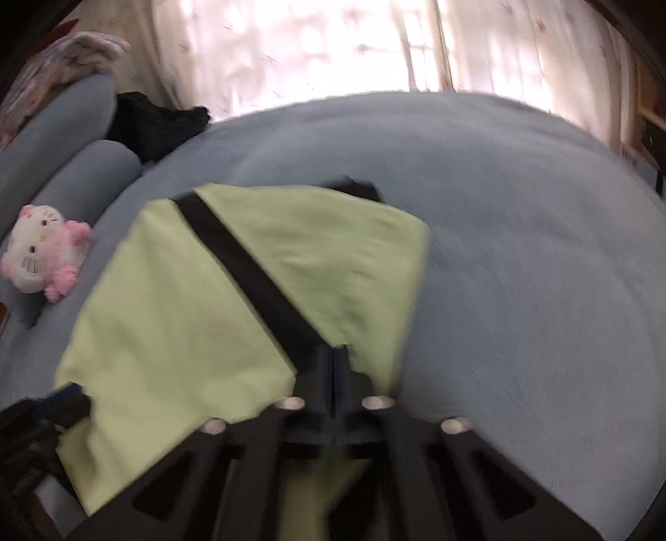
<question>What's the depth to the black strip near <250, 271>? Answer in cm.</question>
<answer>Roughly 16.1 cm from the viewpoint.</answer>
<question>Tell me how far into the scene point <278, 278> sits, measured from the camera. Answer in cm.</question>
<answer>15.6 cm.</answer>
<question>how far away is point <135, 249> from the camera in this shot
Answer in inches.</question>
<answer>Estimated at 7.7 in.</answer>
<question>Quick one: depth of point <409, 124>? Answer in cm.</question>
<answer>Point <409, 124> sits about 36.7 cm away.</answer>
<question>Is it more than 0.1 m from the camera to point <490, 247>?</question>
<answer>Yep</answer>
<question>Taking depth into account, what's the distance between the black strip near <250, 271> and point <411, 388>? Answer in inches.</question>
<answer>Somewhere around 4.8 in.</answer>
